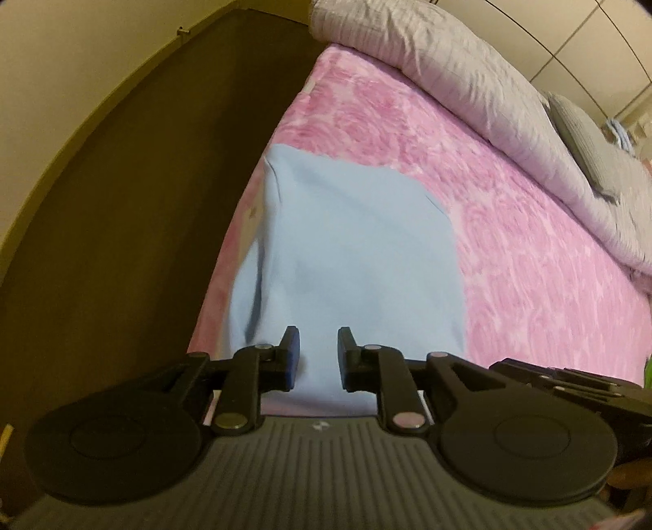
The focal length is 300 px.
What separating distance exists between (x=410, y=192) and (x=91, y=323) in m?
0.86

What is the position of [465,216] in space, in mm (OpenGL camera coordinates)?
(252, 82, -486)

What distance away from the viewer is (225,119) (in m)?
1.09

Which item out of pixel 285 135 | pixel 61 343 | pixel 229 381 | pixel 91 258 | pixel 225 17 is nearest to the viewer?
pixel 229 381

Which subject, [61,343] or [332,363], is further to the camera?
[61,343]

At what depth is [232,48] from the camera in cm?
126.5

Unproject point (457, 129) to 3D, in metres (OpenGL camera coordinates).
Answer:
(0.308, 0.303, -0.596)

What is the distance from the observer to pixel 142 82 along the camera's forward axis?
39.44 inches

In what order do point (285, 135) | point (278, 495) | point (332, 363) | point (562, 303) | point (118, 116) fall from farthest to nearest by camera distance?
point (118, 116), point (562, 303), point (285, 135), point (332, 363), point (278, 495)

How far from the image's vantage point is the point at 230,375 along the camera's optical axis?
3.23 inches

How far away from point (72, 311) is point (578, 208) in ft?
4.94

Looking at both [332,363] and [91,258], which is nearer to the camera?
[332,363]

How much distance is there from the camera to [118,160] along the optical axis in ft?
2.82

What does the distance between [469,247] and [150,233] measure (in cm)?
85.9

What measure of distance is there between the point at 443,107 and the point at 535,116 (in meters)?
0.27

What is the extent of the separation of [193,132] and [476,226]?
102.0 cm

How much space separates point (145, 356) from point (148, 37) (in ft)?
3.89

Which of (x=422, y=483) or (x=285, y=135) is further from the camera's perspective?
(x=285, y=135)

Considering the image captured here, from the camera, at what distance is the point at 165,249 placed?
0.85m

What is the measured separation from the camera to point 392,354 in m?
0.10

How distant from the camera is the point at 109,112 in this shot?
86.5cm

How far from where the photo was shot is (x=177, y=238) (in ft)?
2.85

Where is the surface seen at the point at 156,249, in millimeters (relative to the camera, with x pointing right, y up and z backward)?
(-494, 43, -835)
